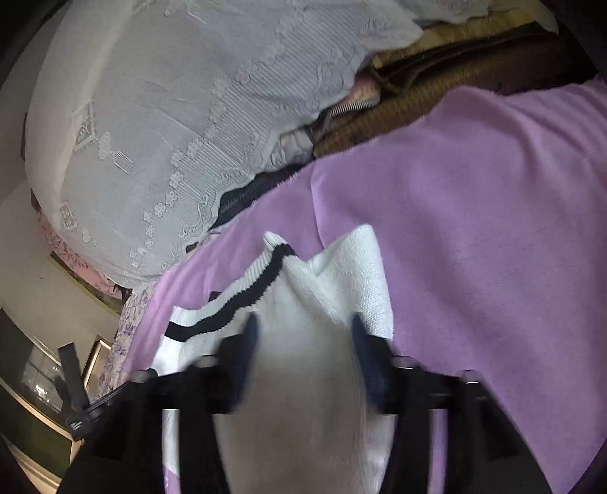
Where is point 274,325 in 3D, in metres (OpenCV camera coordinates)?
(-0.026, 0.056, 0.186)

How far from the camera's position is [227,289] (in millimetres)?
280

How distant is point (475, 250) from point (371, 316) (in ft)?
0.229

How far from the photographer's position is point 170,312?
0.393m

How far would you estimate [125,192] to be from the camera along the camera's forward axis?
1.722 ft

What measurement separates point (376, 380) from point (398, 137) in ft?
0.680

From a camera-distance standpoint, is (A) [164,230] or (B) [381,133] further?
(A) [164,230]

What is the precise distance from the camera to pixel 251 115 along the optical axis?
0.380 m

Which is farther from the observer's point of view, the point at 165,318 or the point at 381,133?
the point at 165,318

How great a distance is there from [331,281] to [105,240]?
92.4 cm

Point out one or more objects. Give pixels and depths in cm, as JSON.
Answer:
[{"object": "white garment", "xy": [304, 380], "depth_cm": 13.9}]

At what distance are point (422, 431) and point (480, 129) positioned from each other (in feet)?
0.617

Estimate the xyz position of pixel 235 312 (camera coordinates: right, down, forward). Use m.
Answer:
(-0.077, 0.059, 0.245)

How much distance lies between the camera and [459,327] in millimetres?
92

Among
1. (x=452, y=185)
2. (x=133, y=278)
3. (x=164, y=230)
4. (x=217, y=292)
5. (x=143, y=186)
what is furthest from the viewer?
(x=133, y=278)

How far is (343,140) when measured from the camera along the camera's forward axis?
0.368 metres

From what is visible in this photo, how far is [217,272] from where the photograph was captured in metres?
0.346

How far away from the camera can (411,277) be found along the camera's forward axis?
0.125 metres
